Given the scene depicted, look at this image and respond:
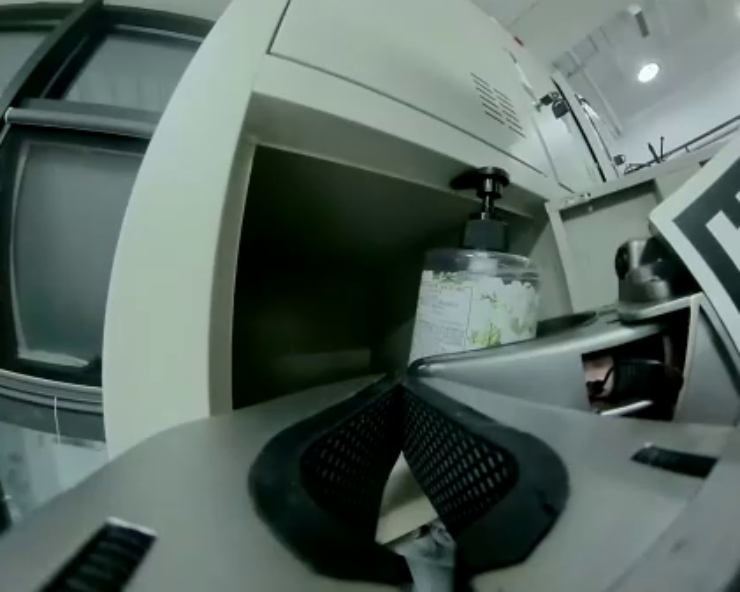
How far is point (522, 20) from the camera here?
846mm

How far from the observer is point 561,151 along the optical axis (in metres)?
0.26

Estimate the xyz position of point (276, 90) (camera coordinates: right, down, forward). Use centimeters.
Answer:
(-4.4, -8.8, 9.3)

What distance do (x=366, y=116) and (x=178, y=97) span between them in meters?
0.09

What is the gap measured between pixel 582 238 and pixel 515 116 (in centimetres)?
14.4

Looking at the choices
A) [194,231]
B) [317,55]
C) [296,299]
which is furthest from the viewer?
[296,299]

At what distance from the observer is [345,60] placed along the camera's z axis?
0.11 meters

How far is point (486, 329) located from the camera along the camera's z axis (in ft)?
0.38

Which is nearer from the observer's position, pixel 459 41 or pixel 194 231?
pixel 194 231

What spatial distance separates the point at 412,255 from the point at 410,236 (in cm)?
8.2

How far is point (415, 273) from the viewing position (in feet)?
1.36

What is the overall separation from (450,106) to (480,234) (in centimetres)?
10.4

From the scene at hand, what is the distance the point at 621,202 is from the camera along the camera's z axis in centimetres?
15.5

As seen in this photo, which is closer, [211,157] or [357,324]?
[211,157]

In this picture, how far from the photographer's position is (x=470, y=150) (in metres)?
0.15

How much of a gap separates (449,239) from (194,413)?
33.4 centimetres

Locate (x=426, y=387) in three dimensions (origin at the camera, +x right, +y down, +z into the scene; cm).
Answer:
(2.2, 3.7, 10.5)

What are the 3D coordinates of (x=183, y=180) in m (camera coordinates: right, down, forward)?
(-0.062, -0.035, 0.073)

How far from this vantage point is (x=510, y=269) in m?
0.12

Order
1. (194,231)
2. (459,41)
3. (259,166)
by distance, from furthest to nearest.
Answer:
(459,41) > (259,166) > (194,231)

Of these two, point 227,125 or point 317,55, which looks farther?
point 317,55

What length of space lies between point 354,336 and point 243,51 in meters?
0.48

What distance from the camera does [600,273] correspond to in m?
0.17
